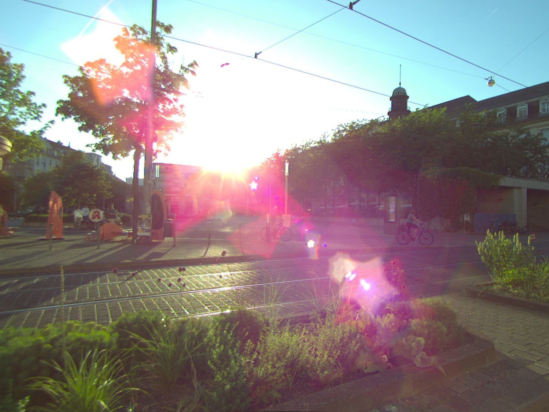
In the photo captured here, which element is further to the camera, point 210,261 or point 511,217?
point 511,217

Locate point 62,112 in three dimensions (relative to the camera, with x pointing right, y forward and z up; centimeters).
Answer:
(-916, 1507, 389)

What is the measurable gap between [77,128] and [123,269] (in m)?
9.62

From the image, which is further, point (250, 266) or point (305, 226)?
point (305, 226)

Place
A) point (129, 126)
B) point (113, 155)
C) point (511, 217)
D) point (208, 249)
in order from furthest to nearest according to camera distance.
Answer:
point (511, 217) > point (113, 155) > point (129, 126) > point (208, 249)

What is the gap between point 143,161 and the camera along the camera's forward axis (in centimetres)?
1428

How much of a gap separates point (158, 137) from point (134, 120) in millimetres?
1248

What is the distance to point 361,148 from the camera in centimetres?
4259

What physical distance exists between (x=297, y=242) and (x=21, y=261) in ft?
32.9

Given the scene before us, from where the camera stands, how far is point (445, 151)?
31.2 meters

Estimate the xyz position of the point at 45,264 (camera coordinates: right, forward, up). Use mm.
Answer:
(-5548, 8423, -1358)

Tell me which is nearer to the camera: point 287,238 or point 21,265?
point 21,265

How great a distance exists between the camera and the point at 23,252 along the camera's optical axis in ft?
36.2

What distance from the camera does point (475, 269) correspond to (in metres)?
8.80

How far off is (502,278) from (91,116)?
14.8 metres

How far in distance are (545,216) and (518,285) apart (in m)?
39.9

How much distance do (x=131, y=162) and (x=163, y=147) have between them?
2021 millimetres

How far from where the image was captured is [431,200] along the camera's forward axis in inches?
1108

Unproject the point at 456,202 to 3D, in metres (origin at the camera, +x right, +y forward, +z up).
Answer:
(14.40, 26.15, 0.29)

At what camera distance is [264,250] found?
37.3ft

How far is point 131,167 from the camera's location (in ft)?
52.7

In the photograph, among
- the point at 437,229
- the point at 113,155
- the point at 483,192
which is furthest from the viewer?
the point at 483,192

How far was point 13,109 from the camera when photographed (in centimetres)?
2039
